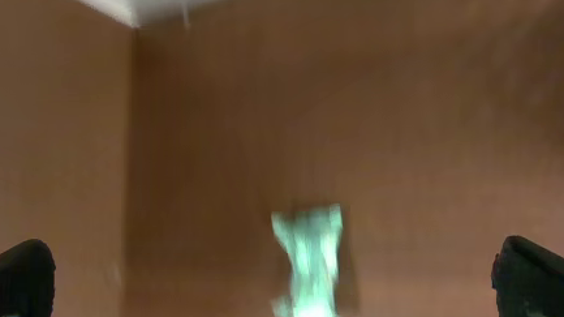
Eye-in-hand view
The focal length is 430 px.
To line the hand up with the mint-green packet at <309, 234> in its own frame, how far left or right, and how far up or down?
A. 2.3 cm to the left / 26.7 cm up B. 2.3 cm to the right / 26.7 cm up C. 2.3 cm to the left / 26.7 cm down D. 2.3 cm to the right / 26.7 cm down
D. 2.3 cm to the right / 26.7 cm down
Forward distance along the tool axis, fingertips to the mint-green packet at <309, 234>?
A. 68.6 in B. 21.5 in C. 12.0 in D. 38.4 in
C. 12.0 in
